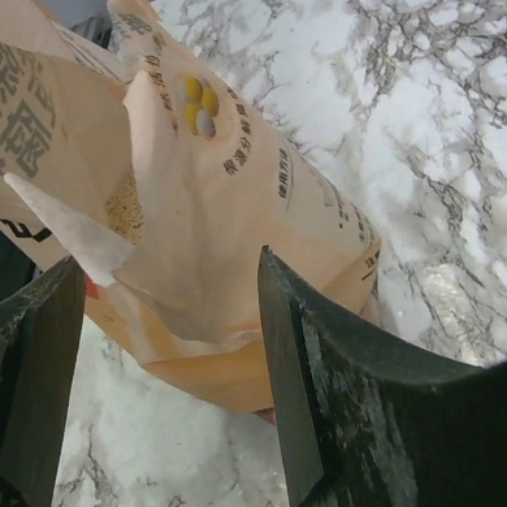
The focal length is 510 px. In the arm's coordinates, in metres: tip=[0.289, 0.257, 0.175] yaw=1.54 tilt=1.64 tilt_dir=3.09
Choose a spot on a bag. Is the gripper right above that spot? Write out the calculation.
Bag: pixel (141, 169)
Spot straight below the gripper: (316, 441)
Gap right in the image ≈ 0.009 m (as if seen from straight overhead; perspective puts the point's pixel left of the landing spot)
Gap up in the image ≈ 0.002 m
Image right, in the arm's axes = (cos(yaw), sin(yaw)) = (cos(1.54), sin(1.54)) = (0.031, 1.000)
Image up, in the arm's axes = (-sin(yaw), cos(yaw)) = (-1.000, 0.031)
Move = gap right · image right + gap up · image up = 0.009 · (0.031, 1.000) + 0.002 · (-1.000, 0.031) = (-0.002, 0.009) m
New position = tip + move = (0.289, 0.257) + (-0.002, 0.009) = (0.287, 0.266) m
Distance to move = √((-0.002)² + 0.009²) = 0.009 m
Lined up (within 0.02 m)? 0.009 < 0.02, so yes
